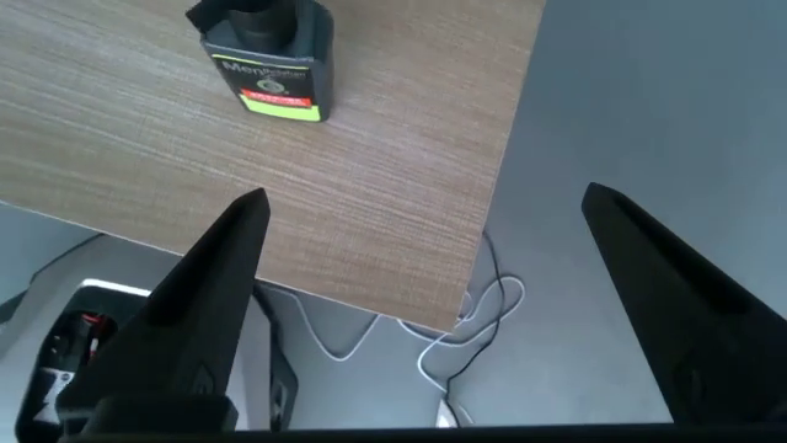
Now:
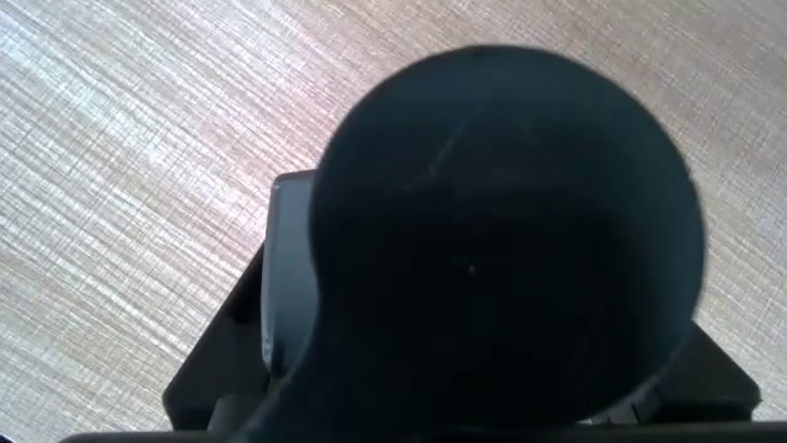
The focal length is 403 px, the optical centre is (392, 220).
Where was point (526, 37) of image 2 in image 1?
out of view
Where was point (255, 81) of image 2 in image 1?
out of view
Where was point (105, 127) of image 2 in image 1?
[67, 45]
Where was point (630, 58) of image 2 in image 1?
out of view
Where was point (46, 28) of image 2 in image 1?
out of view
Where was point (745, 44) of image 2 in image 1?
out of view
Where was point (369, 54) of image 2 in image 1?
out of view
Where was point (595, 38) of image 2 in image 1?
out of view
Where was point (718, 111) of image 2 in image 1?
out of view
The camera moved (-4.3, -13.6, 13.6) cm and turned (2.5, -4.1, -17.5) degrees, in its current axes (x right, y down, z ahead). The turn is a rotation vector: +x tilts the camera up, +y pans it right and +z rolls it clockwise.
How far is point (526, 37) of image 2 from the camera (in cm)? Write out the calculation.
Same point in image 1: out of view, so can't triangulate
Depth ≈ 19.8 cm
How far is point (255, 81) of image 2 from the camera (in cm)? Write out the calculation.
Same point in image 1: out of view, so can't triangulate
Depth ≈ 18.2 cm
